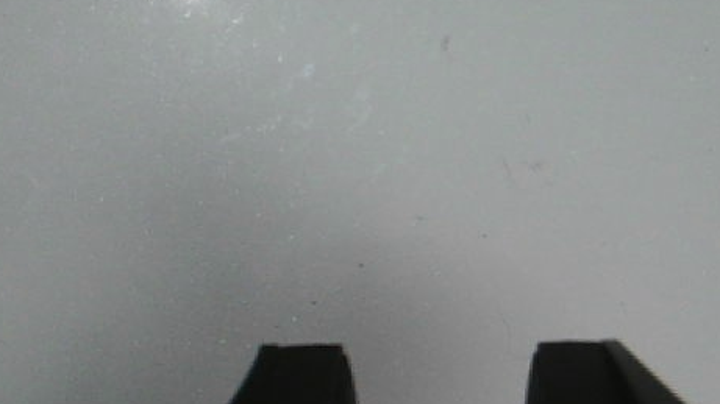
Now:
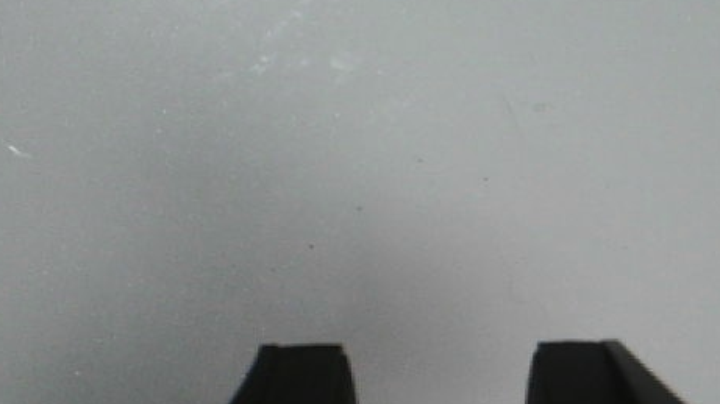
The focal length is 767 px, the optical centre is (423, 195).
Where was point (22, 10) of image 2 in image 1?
[38, 70]
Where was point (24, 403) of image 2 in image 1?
out of view
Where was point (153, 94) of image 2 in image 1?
[161, 151]
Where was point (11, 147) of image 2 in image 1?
[22, 202]
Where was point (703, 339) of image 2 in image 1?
[698, 397]
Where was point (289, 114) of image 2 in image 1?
[292, 172]
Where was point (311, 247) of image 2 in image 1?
[311, 301]
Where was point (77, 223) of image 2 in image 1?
[82, 277]
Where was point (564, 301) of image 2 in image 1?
hidden
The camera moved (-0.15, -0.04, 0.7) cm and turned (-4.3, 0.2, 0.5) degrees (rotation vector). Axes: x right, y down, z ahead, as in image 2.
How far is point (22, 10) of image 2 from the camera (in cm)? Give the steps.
In image 1: (38, 70)
Lens distortion: small
With the camera's turn undone = (38, 70) rotated by (4.3, -0.2, -0.5) degrees = (27, 13)
Parallax in x = 27 − 22 = 5 px, too small to triangulate
Depth ≈ 28.0 cm
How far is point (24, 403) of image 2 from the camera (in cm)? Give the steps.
In image 1: out of view, so can't triangulate
Depth ≈ 24.8 cm
